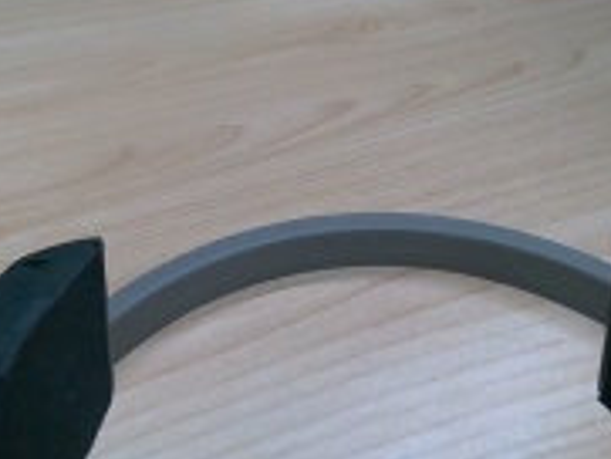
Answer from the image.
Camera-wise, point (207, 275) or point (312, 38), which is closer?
point (207, 275)

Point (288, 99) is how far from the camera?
30.6 centimeters

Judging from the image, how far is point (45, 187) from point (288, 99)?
10.5 centimeters

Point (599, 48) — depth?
34.7 centimeters

